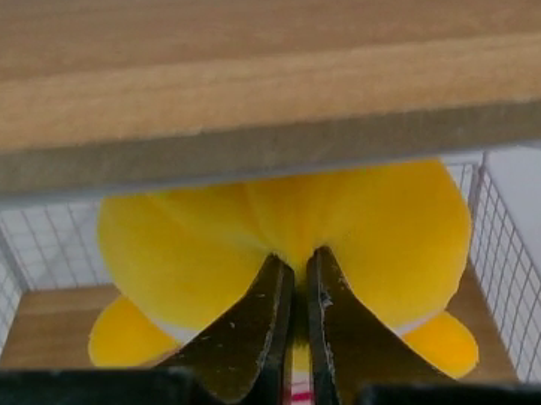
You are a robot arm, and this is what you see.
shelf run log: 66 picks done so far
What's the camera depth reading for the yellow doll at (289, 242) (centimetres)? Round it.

13 centimetres

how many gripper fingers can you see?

two

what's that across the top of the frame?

edge of a wooden board

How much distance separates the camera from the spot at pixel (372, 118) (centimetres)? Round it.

9 centimetres

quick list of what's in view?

yellow plush toy, dark gripper fingers, wooden shelf boards, white wire mesh

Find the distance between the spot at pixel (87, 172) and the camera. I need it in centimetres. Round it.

9 centimetres

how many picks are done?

66 picks

